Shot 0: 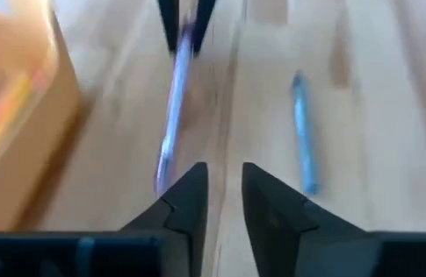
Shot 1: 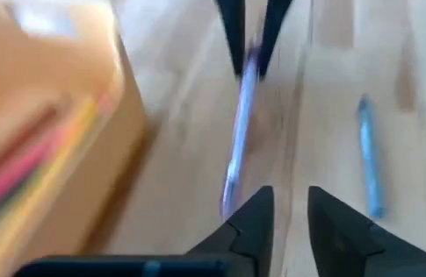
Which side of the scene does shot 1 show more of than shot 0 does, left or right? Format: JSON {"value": "left"}
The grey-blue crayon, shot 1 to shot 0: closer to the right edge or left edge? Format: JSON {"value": "left edge"}
